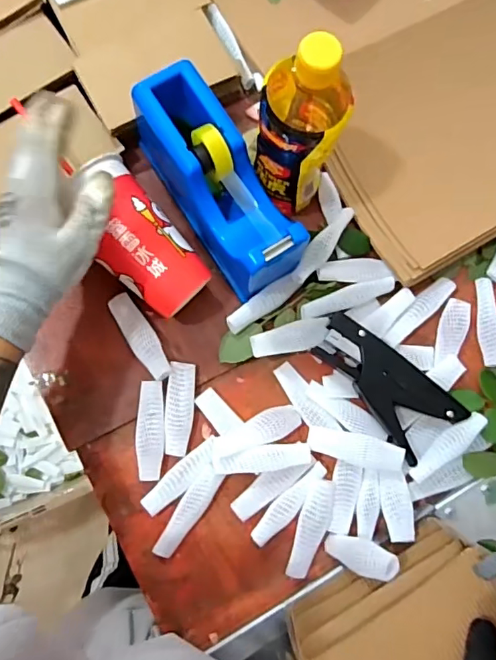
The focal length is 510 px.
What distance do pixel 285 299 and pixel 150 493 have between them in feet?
0.716

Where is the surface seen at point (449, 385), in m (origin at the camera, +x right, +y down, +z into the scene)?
(0.197, 0.054, 0.499)

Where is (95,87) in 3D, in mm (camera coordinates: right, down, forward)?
(-148, -236, 496)

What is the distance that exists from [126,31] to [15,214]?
267 mm

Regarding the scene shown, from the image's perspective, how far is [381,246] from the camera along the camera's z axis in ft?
1.659

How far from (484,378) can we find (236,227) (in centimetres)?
29.4

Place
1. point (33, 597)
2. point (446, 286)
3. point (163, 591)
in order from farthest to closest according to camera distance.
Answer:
1. point (33, 597)
2. point (446, 286)
3. point (163, 591)

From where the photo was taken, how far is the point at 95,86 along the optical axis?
49.7cm

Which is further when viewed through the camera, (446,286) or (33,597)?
(33,597)

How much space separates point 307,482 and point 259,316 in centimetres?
16.1

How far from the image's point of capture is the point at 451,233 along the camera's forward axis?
0.510 metres

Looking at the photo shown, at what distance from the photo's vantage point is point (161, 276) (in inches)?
17.22

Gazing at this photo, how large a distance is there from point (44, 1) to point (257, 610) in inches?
24.37

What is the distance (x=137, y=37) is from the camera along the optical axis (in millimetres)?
507

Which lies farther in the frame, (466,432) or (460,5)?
(460,5)

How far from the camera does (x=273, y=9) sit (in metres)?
0.542

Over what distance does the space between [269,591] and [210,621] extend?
0.193ft

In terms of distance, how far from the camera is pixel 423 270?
491 millimetres

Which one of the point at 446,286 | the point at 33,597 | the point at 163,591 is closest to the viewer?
the point at 163,591

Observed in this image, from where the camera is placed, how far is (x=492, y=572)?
12.64 inches

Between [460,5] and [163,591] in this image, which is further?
[460,5]

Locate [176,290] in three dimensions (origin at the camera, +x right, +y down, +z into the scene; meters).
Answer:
(-0.062, -0.035, 0.443)

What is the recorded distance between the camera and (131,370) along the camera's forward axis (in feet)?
1.599
